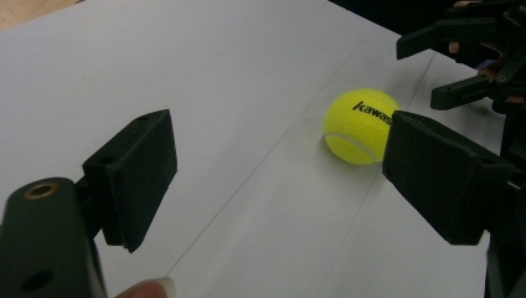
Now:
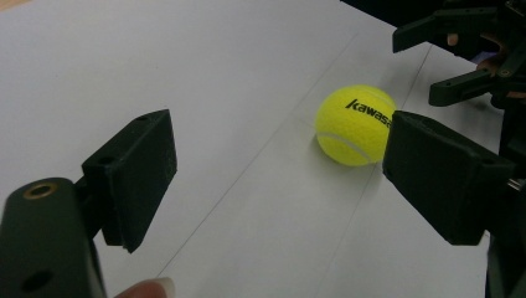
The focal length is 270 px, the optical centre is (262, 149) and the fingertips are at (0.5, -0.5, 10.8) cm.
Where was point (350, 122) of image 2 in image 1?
[356, 122]
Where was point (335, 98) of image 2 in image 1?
[342, 101]
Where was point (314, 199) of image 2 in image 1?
[321, 196]
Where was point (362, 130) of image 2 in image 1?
[368, 130]
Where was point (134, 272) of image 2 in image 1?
[143, 271]
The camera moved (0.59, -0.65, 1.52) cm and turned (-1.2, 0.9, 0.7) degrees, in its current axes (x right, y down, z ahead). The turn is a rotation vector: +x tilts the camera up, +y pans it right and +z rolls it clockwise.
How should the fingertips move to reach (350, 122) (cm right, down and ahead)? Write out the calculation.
Match in image 1: (356, 122)
Lens distortion: small
Without the rotation = (356, 122) rotated by (1.2, -0.9, -0.7) degrees = (351, 115)
Shift in y = 115 - 122 = -7 px, too small to triangulate
Estimated depth ~ 19.6 cm
Right of the camera = (x - centre x) * depth / focal length = (350 - 262) * 19.6 / 270 = 6.4 cm
Down from the camera = (y - centre y) * depth / focal length = (122 - 149) * 19.6 / 270 = -2.0 cm
Offset = (right, down, depth) - fingertips = (6.4, -2.0, 19.6) - (0.5, -0.5, 10.8) = (5.9, -1.5, 8.8) cm
Between the fingers? no
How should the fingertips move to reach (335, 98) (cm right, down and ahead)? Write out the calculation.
Match in image 1: (342, 101)
Lens distortion: small
Without the rotation = (342, 101) rotated by (1.2, -0.9, -0.7) degrees = (337, 94)
Shift in y = 94 - 98 = -4 px, too small to triangulate
Estimated depth ~ 20.8 cm
Right of the camera = (x - centre x) * depth / focal length = (335 - 262) * 20.8 / 270 = 5.6 cm
Down from the camera = (y - centre y) * depth / focal length = (98 - 149) * 20.8 / 270 = -3.9 cm
Offset = (right, down, depth) - fingertips = (5.6, -3.9, 20.8) - (0.5, -0.5, 10.8) = (5.1, -3.4, 10.0) cm
Between the fingers? no
